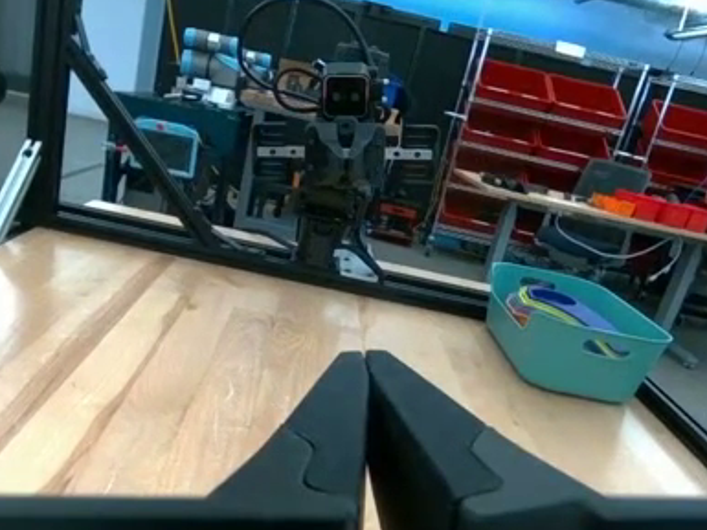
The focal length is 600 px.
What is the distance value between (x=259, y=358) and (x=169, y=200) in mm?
287

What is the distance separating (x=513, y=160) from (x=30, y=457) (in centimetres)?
392.3

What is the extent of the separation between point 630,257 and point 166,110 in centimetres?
267.6

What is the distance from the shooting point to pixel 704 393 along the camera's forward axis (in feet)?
9.890

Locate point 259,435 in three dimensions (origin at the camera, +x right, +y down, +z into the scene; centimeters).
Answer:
(-6.6, 12.0, 41.0)

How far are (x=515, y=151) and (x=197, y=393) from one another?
12.378 feet

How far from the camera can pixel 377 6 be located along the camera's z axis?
4.418 meters

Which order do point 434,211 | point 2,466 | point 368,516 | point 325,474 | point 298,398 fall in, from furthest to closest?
point 434,211 → point 298,398 → point 368,516 → point 2,466 → point 325,474

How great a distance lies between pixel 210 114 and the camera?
8.308 feet

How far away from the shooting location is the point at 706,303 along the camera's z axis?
4.012 meters

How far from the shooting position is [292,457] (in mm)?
65

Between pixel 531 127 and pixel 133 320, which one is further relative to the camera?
pixel 531 127

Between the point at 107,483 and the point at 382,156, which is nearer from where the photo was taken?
the point at 107,483

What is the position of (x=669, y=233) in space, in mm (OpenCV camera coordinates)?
(1545, -152, 3062)

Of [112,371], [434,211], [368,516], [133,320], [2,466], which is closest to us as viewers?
[2,466]

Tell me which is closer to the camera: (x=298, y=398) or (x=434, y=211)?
(x=298, y=398)

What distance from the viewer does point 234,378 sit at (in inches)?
18.75

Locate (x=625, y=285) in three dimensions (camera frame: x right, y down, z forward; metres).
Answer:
(1.629, 0.124, 3.732)

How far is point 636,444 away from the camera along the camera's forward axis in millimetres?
540

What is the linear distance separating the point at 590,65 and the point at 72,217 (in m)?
4.105

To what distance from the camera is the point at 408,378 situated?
3.62 inches

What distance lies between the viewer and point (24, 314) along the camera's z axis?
1.598 ft

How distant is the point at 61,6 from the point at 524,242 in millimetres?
3346
